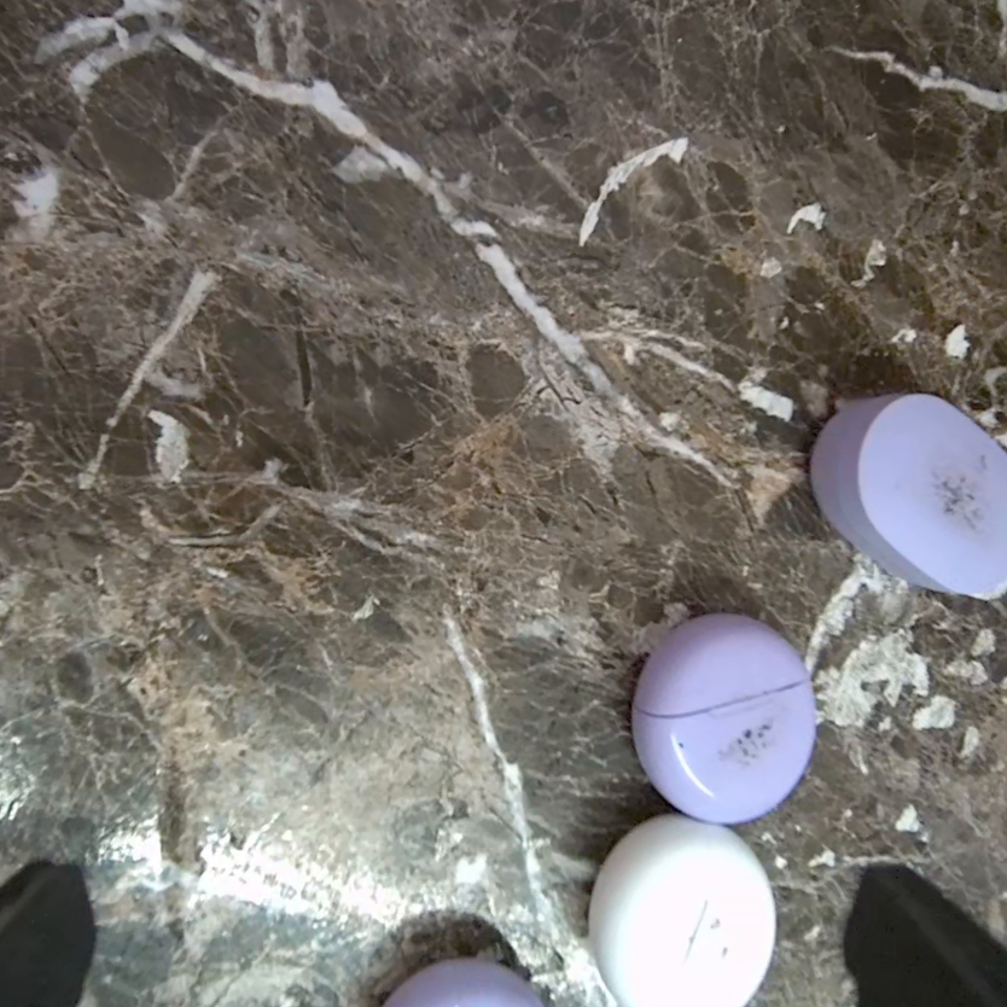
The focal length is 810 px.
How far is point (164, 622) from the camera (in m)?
0.19
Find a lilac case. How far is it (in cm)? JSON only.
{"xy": [722, 717], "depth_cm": 20.3}
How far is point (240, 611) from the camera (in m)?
0.20
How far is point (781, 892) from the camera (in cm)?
23.1
